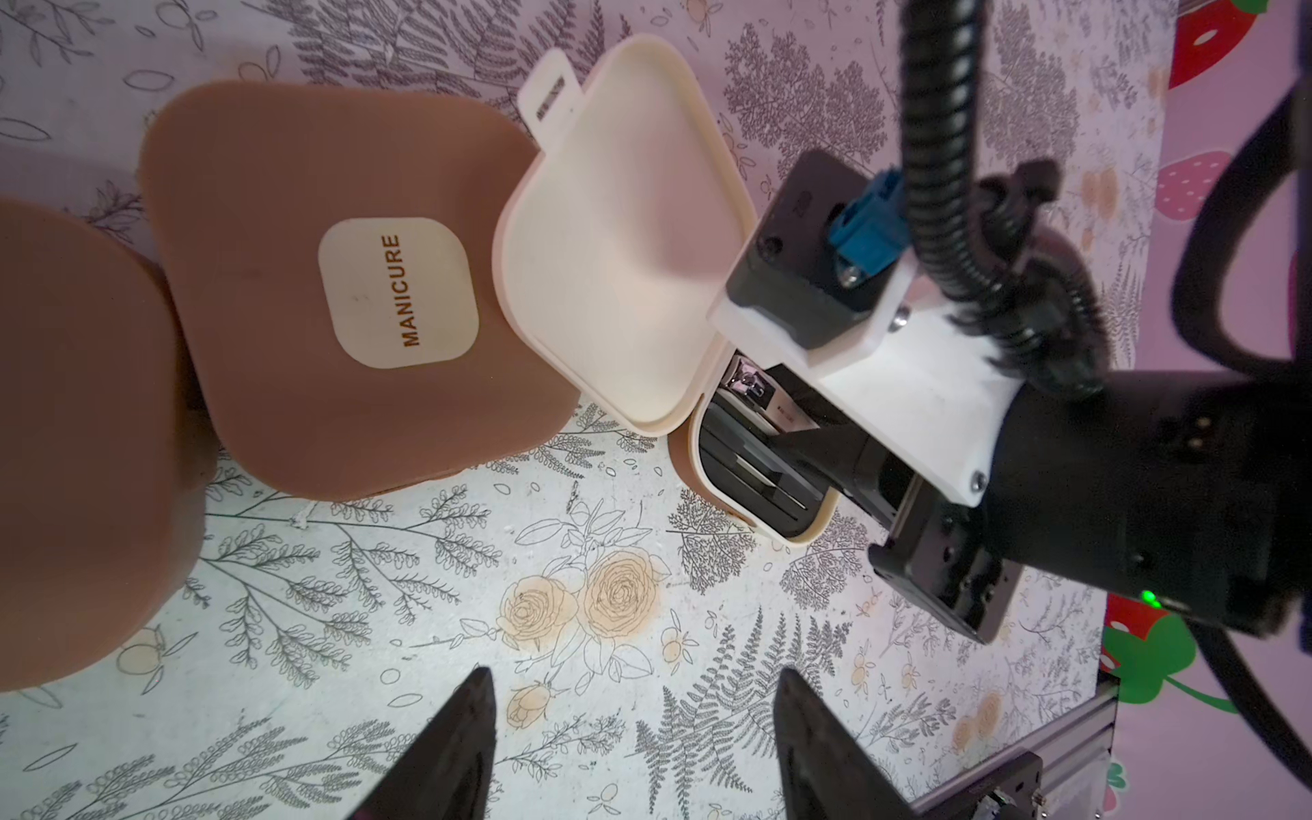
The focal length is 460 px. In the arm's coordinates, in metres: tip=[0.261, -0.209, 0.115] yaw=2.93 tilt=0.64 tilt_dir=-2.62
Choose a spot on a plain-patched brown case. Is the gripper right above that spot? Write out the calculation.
Plain-patched brown case: pixel (106, 436)
Where the gripper would land: (517, 546)
Error right in the picture: about -0.102 m
Error up in the picture: about 0.048 m
Picture right, in the arm's axes = (cos(yaw), sin(yaw)) = (cos(2.93), sin(2.93)) = (-0.978, 0.210)
Picture up, in the arm's axes = (-sin(yaw), cos(yaw)) = (-0.210, -0.978)
Move = error right * picture right + error up * picture up = -0.102 * (-0.978, 0.210) + 0.048 * (-0.210, -0.978) = (0.090, -0.068) m
Target = tip + move = (0.261, -0.209) + (0.090, -0.068) = (0.351, -0.277) m
Length of the move = sqrt(0.090^2 + (-0.068)^2) = 0.113 m
Lined up (within 0.02 m)? 0.113 >= 0.02, so no
